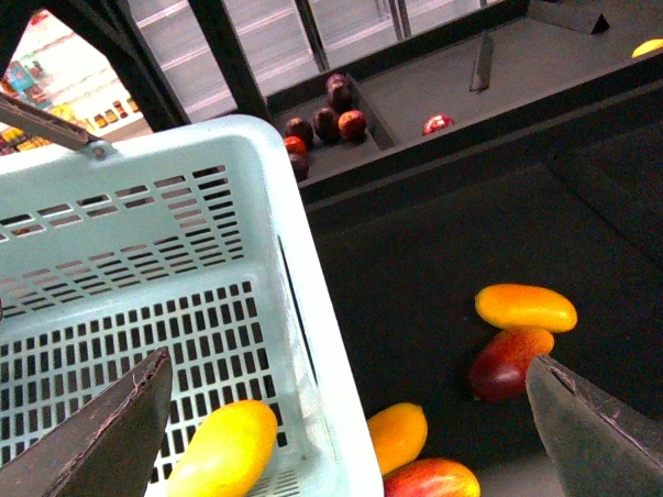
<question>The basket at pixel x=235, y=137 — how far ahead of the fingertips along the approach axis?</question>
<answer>24.3 centimetres</answer>
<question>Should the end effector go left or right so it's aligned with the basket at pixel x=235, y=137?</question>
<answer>Left</answer>
